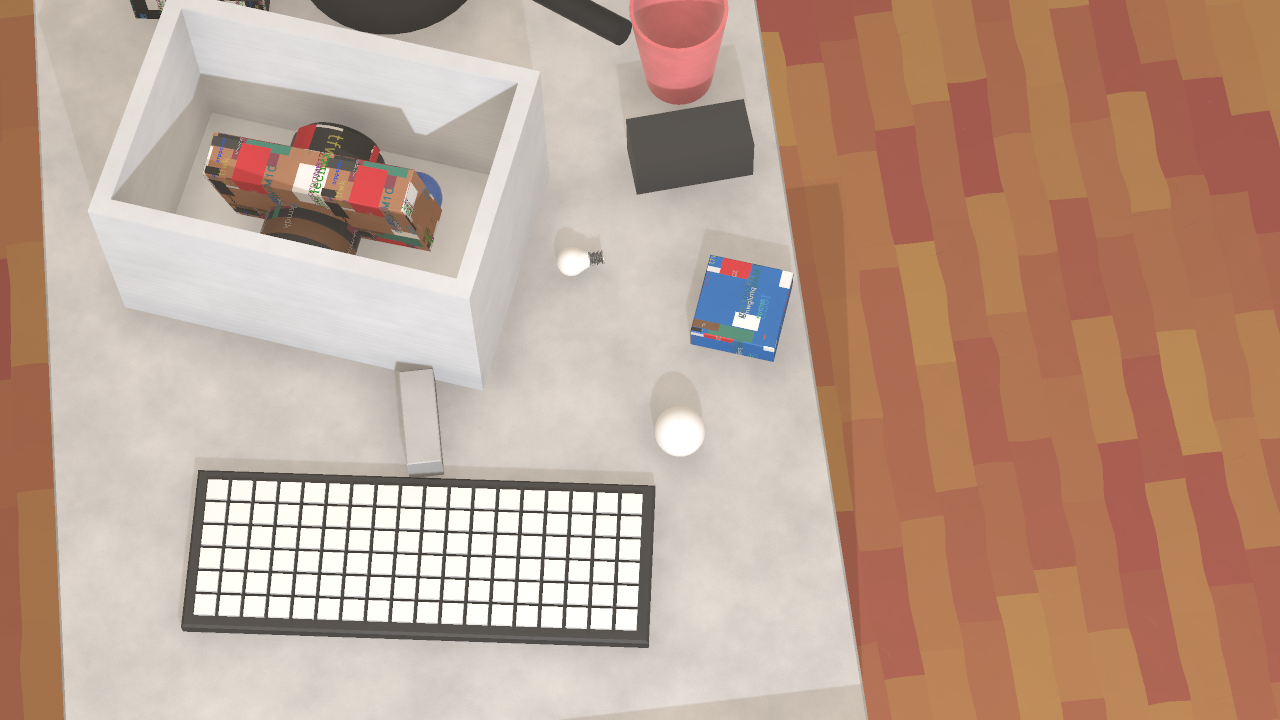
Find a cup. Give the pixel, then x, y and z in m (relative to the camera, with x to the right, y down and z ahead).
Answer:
[678, 45], at (0.032, -0.262, 2.555)

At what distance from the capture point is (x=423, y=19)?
2.559m

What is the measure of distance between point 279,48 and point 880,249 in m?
0.987

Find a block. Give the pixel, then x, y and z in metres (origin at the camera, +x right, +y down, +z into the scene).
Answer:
[690, 146], at (0.041, -0.172, 2.464)

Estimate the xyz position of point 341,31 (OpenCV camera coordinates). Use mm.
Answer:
(-231, -255, 2376)

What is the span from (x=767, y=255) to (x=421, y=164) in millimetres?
295

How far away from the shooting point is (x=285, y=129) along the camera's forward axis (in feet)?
8.304

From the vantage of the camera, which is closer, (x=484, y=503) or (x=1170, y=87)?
(x=484, y=503)

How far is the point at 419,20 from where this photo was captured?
100.72 inches

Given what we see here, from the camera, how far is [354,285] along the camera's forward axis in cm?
231.2

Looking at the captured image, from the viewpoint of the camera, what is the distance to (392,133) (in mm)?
2488

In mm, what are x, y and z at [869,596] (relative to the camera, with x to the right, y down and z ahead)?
(230, 237, 3064)

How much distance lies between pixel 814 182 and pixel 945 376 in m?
0.261

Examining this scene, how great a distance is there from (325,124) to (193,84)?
11.5 centimetres

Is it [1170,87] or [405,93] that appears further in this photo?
[1170,87]

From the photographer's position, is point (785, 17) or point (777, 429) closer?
point (777, 429)

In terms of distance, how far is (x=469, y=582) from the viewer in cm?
235.0

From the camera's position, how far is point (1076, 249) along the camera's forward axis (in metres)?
3.220

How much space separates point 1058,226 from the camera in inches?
127.22
